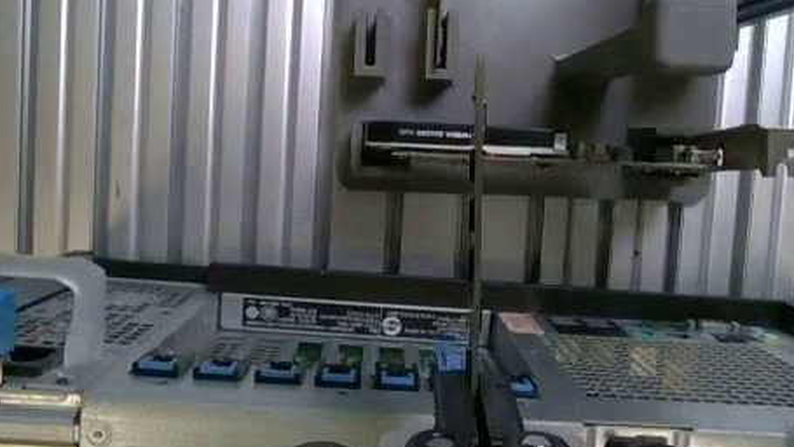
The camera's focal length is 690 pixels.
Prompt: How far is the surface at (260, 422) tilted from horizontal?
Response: About 7°

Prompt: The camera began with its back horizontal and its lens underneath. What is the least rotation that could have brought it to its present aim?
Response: About 6°

